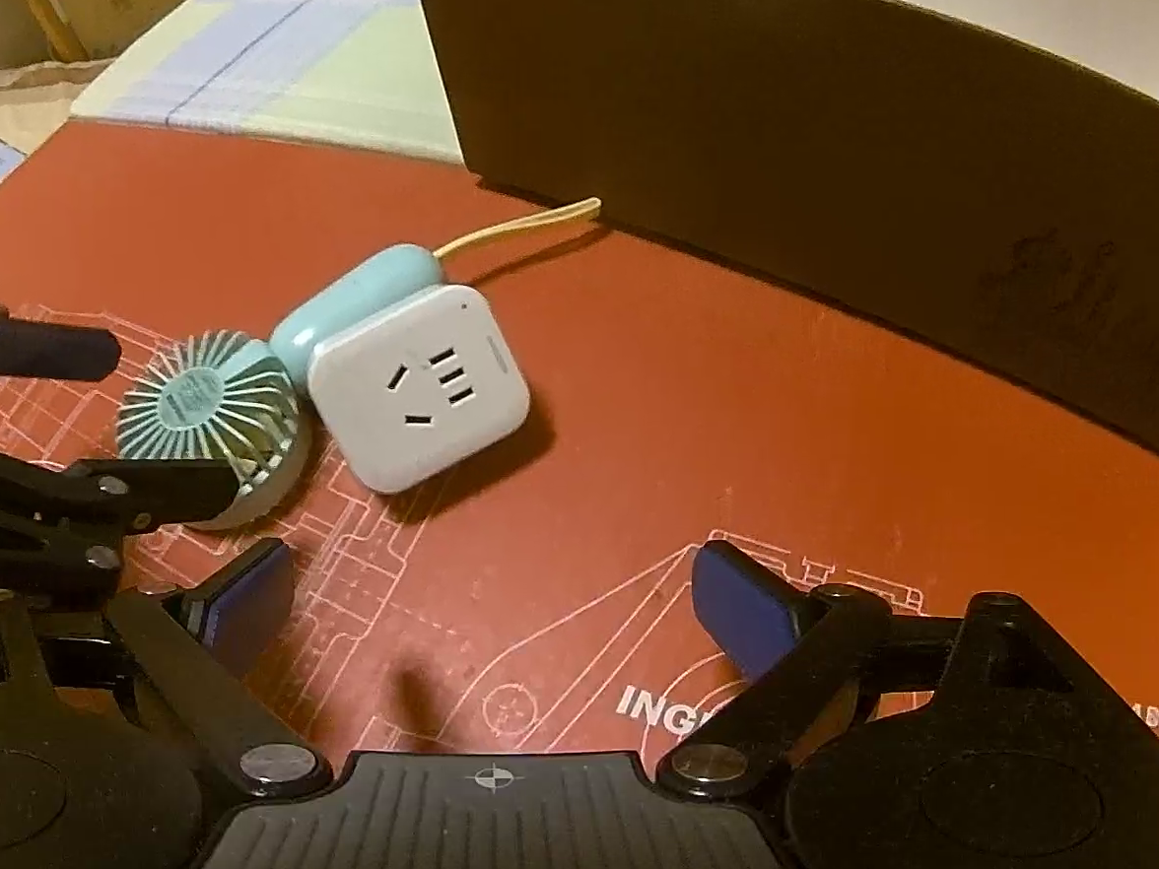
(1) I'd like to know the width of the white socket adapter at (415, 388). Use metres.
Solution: 0.056 m.
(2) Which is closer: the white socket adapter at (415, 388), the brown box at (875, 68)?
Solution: The brown box.
